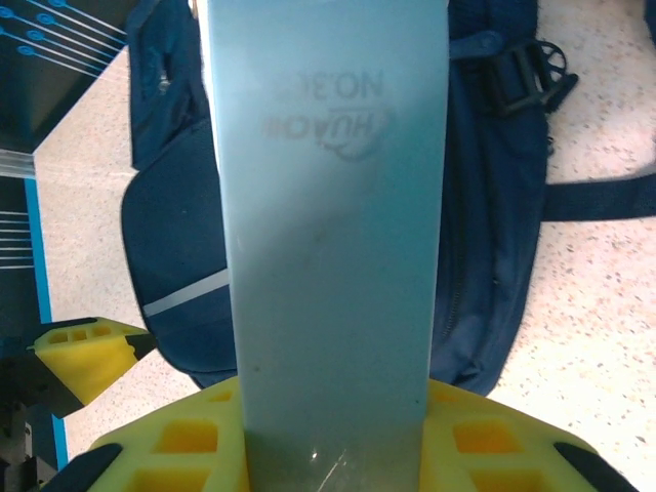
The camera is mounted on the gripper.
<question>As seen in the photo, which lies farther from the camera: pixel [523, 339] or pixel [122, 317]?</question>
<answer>Pixel [122, 317].</answer>
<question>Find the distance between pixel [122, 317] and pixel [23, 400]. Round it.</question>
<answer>14 in.</answer>
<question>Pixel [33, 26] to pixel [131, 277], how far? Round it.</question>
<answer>18 in.</answer>
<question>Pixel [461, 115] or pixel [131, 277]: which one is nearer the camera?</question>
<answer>Pixel [461, 115].</answer>
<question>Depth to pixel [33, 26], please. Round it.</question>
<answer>21 in.</answer>
